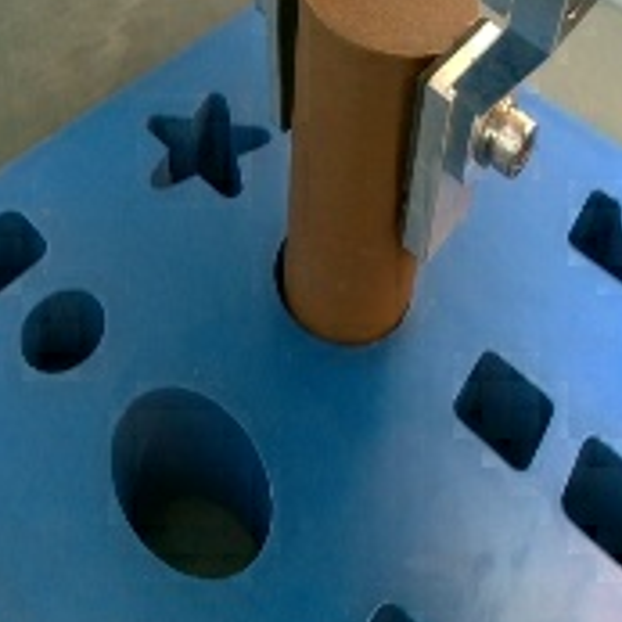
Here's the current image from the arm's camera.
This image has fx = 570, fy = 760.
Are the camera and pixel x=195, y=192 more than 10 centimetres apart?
Yes

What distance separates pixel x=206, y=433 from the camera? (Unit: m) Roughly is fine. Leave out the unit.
0.16

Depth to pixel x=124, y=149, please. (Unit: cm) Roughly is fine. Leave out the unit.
20

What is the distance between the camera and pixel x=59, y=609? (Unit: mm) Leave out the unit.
126

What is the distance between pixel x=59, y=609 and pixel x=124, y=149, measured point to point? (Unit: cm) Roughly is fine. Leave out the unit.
12

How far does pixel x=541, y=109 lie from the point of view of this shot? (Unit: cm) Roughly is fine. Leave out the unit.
23

